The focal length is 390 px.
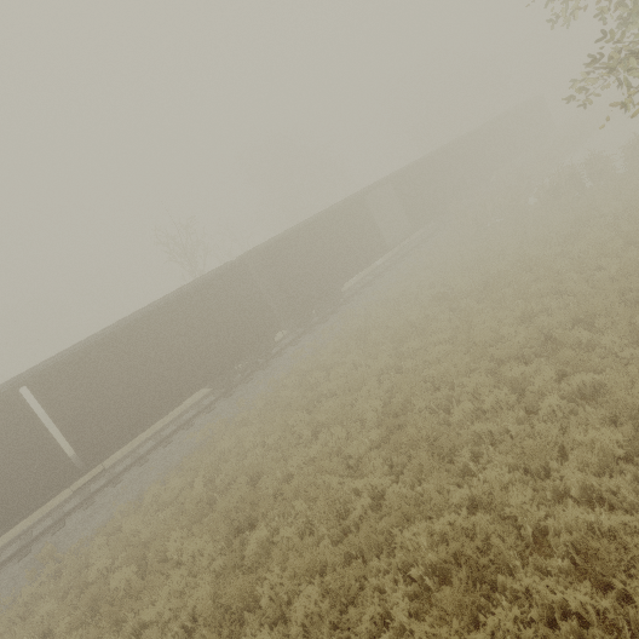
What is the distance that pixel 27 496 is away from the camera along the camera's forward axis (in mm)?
11744

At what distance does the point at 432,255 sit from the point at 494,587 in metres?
19.6

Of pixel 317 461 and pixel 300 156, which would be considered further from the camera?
pixel 300 156

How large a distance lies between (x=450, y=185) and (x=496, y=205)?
13.8ft

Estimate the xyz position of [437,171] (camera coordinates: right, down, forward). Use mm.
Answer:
(8072, -10240, 26639)

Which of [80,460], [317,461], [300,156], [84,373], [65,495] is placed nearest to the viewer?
[317,461]

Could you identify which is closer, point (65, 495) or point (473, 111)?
point (65, 495)

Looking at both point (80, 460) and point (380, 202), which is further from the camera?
point (380, 202)

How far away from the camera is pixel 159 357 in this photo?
14562 mm

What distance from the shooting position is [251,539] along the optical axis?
773 cm

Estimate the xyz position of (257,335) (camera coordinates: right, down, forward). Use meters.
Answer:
(-2.79, 0.69, 17.10)

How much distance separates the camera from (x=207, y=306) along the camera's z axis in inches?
628

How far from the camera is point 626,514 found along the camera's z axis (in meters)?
5.32

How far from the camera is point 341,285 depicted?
2040cm

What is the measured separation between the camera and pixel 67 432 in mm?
12619

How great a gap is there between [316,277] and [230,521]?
12571 millimetres

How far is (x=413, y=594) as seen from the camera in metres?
5.75

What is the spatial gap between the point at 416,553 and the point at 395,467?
8.27ft

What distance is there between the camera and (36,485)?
12.0 meters

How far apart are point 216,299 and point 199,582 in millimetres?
10516

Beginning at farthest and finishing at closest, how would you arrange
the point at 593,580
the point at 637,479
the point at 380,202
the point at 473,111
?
the point at 473,111, the point at 380,202, the point at 637,479, the point at 593,580
